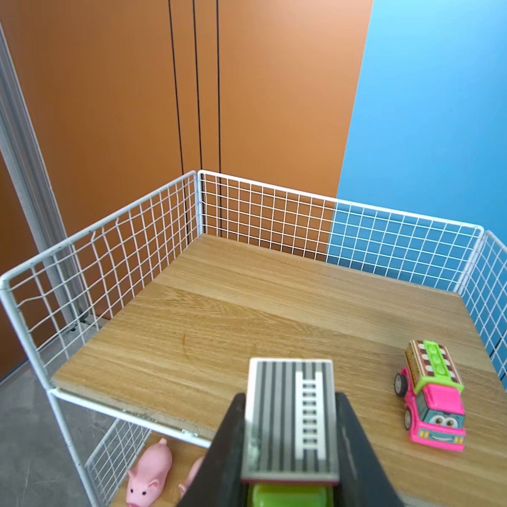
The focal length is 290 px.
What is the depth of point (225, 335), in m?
0.212
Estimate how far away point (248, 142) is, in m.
0.451
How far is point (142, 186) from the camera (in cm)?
54.3
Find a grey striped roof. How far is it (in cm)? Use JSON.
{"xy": [290, 416], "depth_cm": 8.0}
